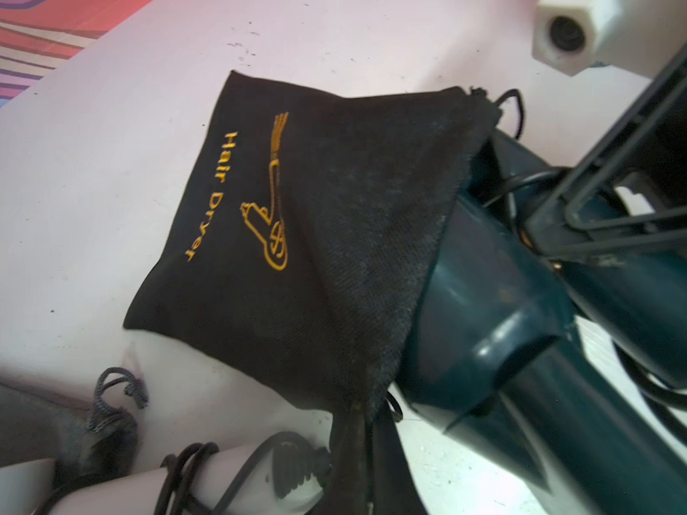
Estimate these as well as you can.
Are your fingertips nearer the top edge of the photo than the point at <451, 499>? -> Yes.
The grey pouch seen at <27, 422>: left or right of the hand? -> Should be left.
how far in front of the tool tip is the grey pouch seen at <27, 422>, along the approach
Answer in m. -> Approx. 0.057 m.
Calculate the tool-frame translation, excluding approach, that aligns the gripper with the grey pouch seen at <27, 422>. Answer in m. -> Move the gripper 0.219 m left and 0.087 m down.
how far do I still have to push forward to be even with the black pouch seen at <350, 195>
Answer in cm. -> Around 4.8 cm to go.
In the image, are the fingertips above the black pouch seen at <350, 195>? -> No.
